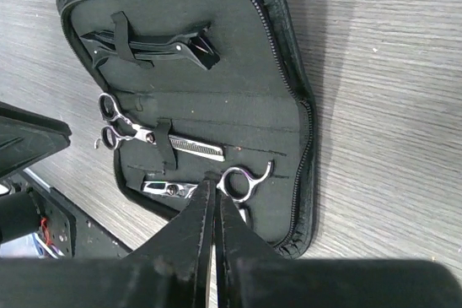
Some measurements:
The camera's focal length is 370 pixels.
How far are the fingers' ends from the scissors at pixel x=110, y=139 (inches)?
8.9 in
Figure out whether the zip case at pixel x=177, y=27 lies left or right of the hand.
left
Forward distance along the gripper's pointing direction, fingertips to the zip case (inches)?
4.7 in
